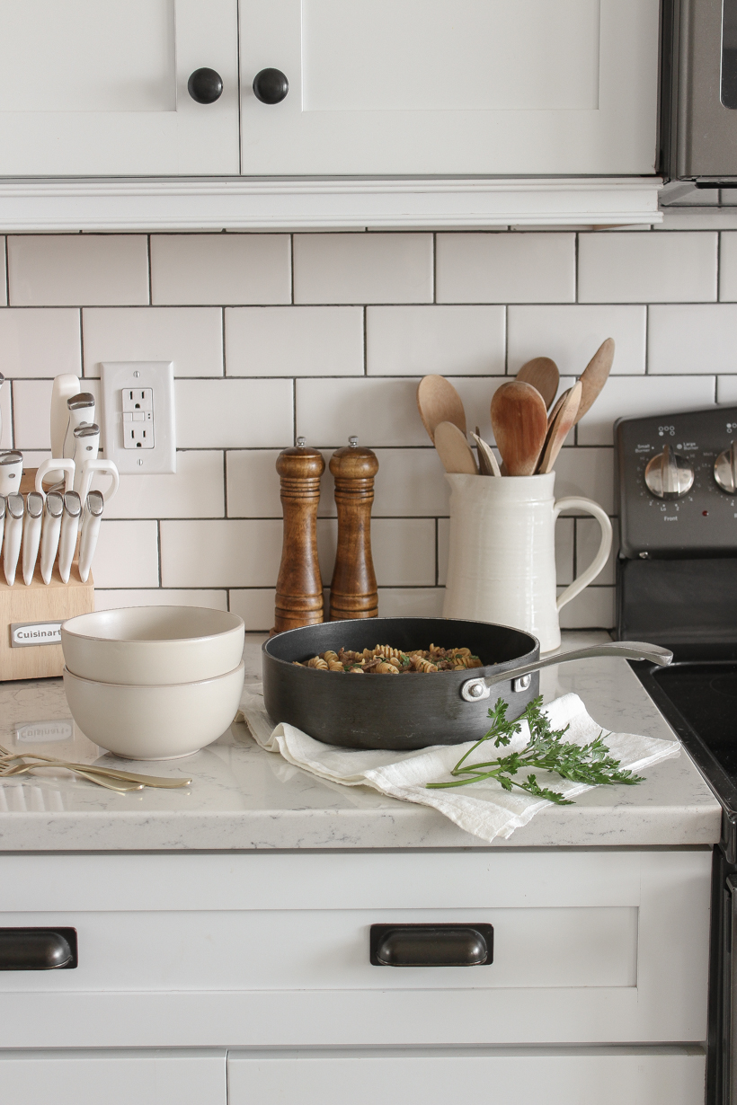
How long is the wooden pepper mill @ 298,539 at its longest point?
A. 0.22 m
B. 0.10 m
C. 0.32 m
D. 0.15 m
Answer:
A
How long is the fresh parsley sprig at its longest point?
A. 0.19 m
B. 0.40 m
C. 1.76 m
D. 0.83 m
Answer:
A
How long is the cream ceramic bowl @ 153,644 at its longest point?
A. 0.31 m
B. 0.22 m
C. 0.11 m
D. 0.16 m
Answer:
D
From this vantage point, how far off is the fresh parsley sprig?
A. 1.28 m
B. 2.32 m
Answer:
A
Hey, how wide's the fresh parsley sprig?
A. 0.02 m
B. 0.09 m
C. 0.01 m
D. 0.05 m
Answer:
B
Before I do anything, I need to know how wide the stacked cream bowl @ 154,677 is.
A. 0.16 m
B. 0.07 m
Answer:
A
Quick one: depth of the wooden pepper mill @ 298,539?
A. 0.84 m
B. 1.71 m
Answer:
B
